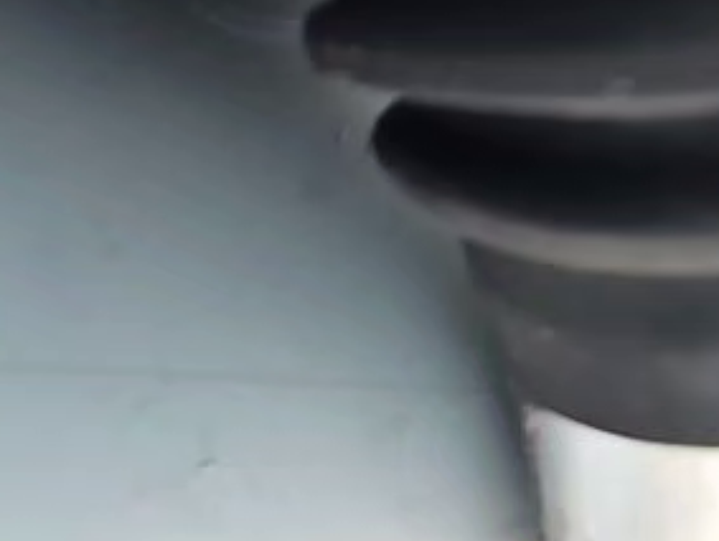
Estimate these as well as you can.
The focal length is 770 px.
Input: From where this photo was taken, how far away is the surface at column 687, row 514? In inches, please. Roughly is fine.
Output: 3 in
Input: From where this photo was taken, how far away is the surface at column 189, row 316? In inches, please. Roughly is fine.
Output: 3 in
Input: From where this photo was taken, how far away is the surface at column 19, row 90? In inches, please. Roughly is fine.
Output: 3 in
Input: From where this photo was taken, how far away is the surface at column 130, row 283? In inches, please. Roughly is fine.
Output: 3 in
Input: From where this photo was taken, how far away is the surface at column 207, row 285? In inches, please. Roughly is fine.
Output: 3 in
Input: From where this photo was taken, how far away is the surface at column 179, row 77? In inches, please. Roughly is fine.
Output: 3 in
